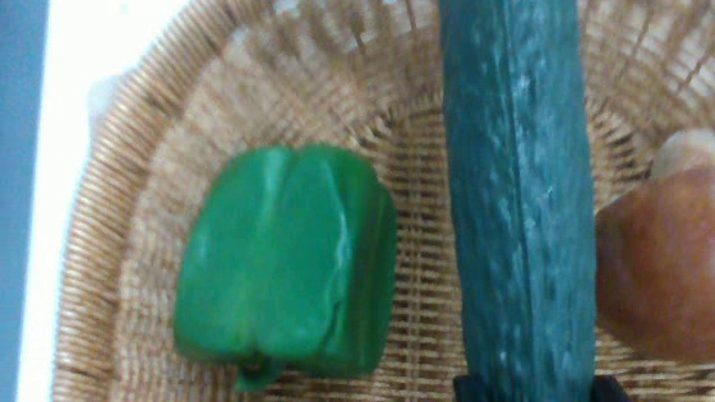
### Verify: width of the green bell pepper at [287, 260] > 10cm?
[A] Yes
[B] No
B

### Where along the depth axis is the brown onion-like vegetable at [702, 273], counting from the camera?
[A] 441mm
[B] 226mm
B

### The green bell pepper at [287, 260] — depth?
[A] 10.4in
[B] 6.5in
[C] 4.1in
A

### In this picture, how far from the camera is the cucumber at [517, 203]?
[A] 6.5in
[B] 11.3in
A

